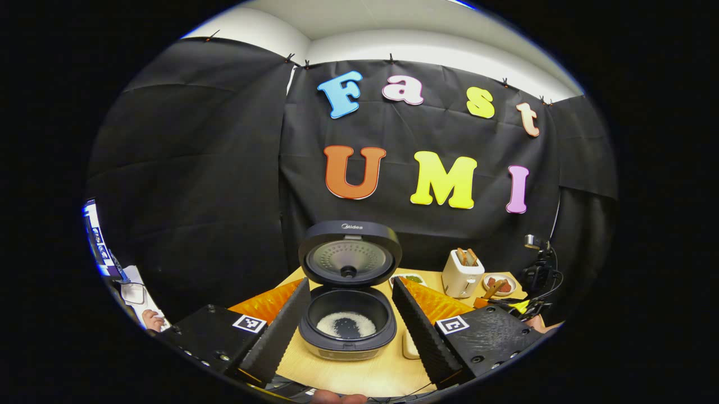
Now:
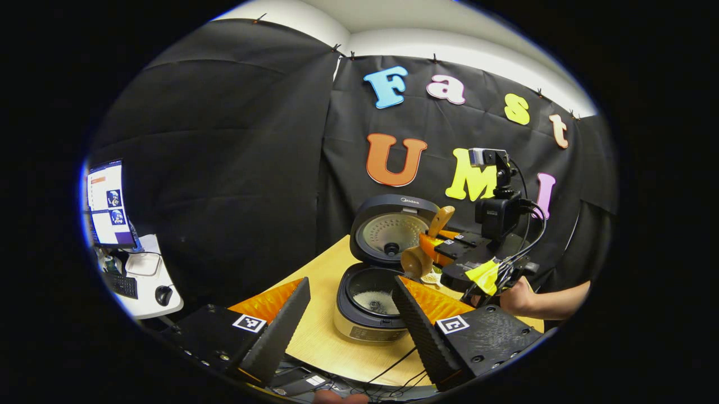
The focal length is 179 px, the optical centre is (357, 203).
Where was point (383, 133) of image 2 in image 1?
[340, 145]
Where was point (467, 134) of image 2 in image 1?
[427, 135]
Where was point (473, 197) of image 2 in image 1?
[440, 201]
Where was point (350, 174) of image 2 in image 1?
[310, 190]
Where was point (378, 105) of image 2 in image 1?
[333, 115]
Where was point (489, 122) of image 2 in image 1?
[451, 119]
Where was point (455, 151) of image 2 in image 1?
[416, 155]
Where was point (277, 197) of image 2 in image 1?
[239, 221]
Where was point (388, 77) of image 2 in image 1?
[343, 84]
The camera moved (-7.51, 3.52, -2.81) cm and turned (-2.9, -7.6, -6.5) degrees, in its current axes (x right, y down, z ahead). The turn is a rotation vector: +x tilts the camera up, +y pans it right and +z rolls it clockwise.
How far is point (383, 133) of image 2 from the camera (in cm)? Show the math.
Same point in image 1: (340, 145)
Lens distortion: too large to triangulate
Depth by eye ≈ 89.5 cm
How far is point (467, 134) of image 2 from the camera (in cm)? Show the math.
Same point in image 1: (427, 135)
Lens distortion: too large to triangulate
Depth by eye ≈ 74.3 cm
